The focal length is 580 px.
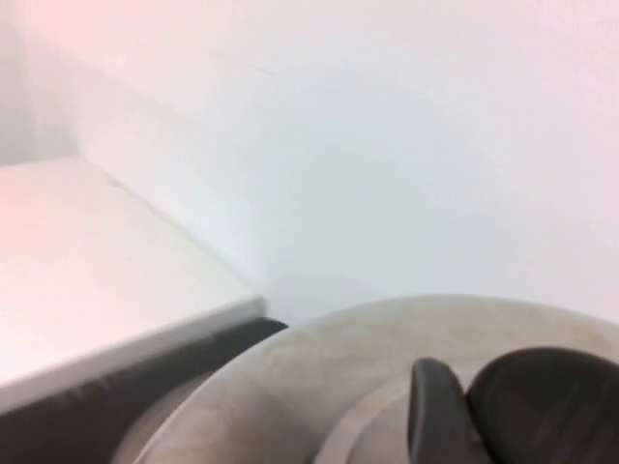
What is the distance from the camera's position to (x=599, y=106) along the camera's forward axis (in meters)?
0.412

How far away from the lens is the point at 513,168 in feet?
1.559

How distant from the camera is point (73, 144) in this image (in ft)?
3.787

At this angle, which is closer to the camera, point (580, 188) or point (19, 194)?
point (580, 188)

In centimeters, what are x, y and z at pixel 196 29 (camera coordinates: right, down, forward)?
(-14.0, -27.2, 74.7)

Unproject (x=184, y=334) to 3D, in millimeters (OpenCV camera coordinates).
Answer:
(-161, 118, 767)

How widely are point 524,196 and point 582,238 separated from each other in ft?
0.178

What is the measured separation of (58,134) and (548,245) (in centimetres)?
102.4

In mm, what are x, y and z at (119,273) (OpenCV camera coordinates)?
(-270, 41, 846)

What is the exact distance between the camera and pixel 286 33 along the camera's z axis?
2.056ft

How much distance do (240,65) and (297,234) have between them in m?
0.213

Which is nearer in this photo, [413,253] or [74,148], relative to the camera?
[413,253]

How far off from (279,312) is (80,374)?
257 millimetres

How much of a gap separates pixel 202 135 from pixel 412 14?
39.2 cm

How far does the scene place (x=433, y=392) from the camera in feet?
0.325

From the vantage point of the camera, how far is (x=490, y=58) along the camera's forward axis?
46.1 centimetres

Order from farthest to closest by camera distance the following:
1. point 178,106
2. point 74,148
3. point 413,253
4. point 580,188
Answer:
point 74,148 > point 178,106 > point 413,253 > point 580,188

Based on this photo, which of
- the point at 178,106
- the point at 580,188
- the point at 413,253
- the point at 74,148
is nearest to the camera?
the point at 580,188

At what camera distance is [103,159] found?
107.7cm

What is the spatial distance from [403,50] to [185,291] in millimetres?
464

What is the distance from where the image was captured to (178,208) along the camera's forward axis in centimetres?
93.2

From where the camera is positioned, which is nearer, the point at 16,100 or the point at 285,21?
the point at 285,21

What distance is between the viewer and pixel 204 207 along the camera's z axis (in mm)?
869
